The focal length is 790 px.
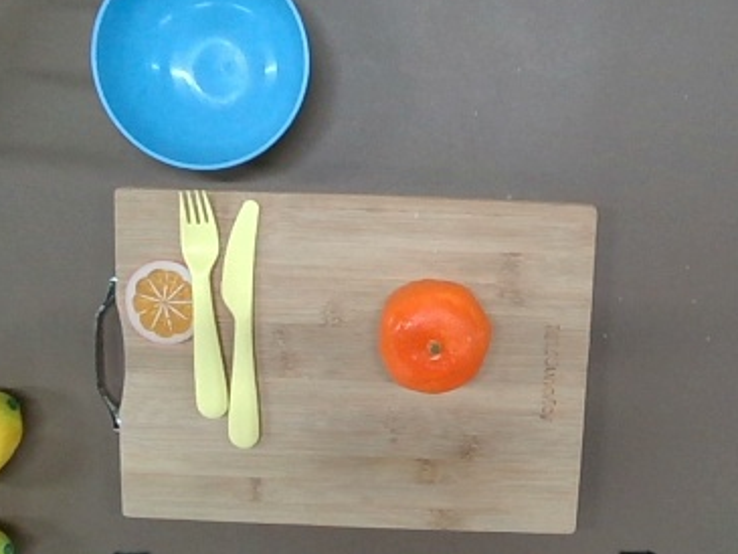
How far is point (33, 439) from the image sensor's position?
0.598 m

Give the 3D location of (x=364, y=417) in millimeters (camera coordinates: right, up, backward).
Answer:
(-2, -99, -557)

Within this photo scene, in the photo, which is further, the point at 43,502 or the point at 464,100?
the point at 43,502

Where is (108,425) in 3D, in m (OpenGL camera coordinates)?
(-0.190, -0.109, -0.591)

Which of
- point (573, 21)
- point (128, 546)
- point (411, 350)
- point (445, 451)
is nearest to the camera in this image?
point (411, 350)

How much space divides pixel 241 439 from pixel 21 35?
1.045ft

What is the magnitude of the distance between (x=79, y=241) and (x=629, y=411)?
0.412m

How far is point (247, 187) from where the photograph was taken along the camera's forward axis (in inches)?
21.93

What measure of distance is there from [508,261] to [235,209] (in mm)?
190

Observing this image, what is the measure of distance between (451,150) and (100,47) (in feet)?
0.770

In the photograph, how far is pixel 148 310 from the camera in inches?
21.96

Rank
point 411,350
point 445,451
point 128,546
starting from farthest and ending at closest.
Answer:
1. point 128,546
2. point 445,451
3. point 411,350

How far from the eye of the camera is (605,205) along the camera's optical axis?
0.536 m

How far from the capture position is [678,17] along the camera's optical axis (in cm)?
51.4

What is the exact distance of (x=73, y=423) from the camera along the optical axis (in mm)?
594

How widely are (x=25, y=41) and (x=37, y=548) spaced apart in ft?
1.217

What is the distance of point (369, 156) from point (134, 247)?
0.570 ft

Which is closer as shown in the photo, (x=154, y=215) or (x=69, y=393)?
(x=154, y=215)

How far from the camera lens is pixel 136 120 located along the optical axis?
0.515 m

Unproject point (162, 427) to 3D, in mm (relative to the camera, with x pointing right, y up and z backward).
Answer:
(-146, -107, -572)

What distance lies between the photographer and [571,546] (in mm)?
572

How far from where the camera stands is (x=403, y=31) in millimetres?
533

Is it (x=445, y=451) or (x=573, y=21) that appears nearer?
(x=573, y=21)
